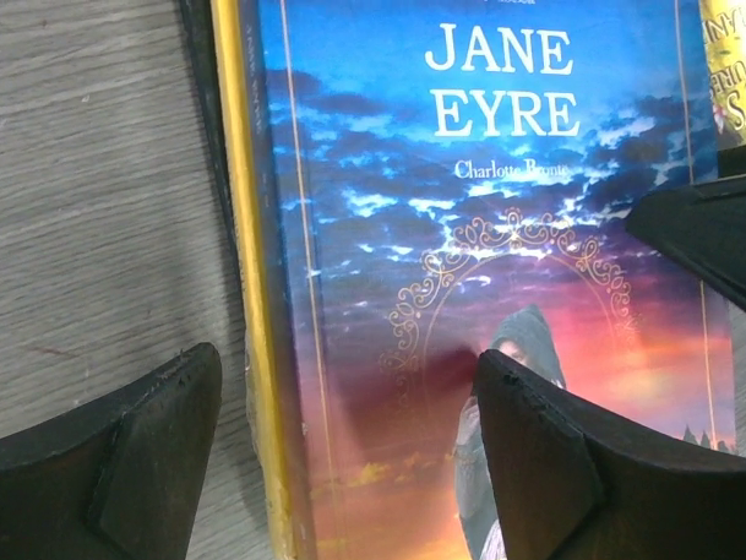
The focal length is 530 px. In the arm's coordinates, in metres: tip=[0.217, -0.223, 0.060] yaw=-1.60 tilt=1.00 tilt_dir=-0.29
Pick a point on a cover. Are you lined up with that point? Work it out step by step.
Cover: pixel (468, 125)
Going straight down, the gripper lands at: (346, 360)
Error right in the picture ≈ 0.031 m
Error up in the picture ≈ 0.067 m
Picture right, in the arm's axes = (cos(yaw), sin(yaw)) = (cos(-1.60), sin(-1.60)) = (-0.029, -1.000)
Picture up, in the arm's axes = (-sin(yaw), cos(yaw)) = (1.000, -0.029)
Move = error right × picture right + error up × picture up = 0.031 × (-0.029, -1.000) + 0.067 × (1.000, -0.029) = (0.066, -0.033) m
Target = tip + move = (0.217, -0.223) + (0.066, -0.033) = (0.283, -0.256) m
Length of the move = √(0.066² + (-0.033)²) = 0.074 m
Lined up (within 0.02 m)? 0.074 ≥ 0.02, so no
